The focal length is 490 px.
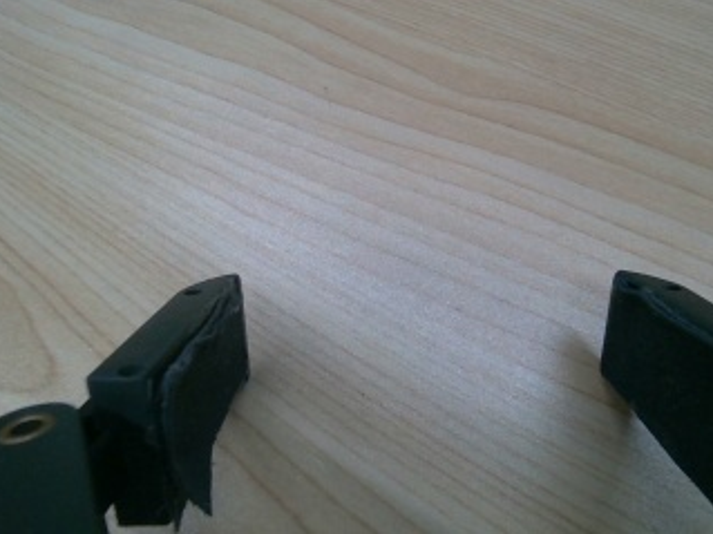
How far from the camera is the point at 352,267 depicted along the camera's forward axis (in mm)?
116

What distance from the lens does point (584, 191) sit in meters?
0.12

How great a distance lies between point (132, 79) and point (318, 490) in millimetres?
132

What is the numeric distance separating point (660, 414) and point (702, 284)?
0.05 meters

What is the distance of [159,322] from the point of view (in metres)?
0.07

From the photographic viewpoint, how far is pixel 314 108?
143 millimetres

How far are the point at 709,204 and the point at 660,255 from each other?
0.90 inches

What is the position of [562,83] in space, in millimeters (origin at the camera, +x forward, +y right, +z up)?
(143, 62, 56)

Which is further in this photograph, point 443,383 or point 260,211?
point 260,211

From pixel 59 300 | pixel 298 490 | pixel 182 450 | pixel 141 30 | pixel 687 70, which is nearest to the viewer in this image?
pixel 182 450

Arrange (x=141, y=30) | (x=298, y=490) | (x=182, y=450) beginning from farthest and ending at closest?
(x=141, y=30)
(x=298, y=490)
(x=182, y=450)

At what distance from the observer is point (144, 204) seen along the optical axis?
129mm

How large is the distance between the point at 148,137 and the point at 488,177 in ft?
0.31

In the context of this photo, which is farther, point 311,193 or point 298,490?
point 311,193

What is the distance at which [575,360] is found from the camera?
4.02 inches

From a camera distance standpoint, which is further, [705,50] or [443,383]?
[705,50]

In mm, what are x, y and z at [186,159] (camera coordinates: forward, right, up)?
(136, -46, 29)

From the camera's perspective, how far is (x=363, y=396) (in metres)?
0.10

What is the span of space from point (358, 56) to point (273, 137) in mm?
41

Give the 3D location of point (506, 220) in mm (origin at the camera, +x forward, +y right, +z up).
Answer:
(120, 38, 12)

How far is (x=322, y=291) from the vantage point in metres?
0.11

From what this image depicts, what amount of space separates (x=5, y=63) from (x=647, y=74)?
20.0cm

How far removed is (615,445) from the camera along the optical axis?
93 millimetres
